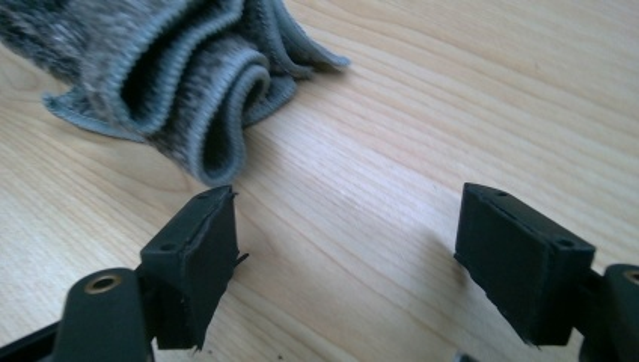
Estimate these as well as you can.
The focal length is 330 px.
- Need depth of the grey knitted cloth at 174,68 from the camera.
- That's 8.8 centimeters.
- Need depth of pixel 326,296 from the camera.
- That's 10.2 centimeters.
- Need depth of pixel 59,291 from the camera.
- That's 10.1 centimeters.
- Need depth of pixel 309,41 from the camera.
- That's 13.3 centimeters.
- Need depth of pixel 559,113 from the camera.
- That's 13.8 centimeters.
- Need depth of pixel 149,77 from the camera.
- That's 9.0 centimeters.
